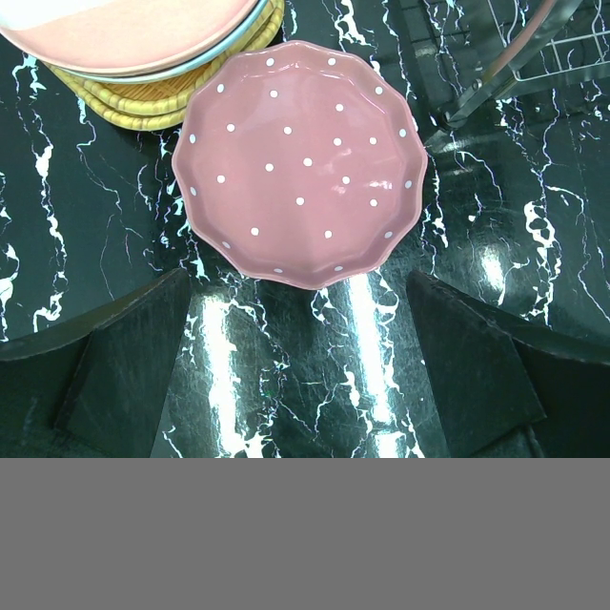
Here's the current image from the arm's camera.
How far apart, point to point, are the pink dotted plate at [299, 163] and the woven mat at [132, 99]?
0.139 m
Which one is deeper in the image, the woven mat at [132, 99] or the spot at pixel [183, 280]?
the woven mat at [132, 99]
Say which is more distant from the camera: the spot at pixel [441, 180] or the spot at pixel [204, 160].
the spot at pixel [441, 180]
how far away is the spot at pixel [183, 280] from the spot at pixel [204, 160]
0.168 m
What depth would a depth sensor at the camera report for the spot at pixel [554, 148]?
0.344 m
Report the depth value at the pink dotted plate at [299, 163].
0.299 m
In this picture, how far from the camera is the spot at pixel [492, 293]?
0.324 m
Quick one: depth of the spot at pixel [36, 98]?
0.323 m
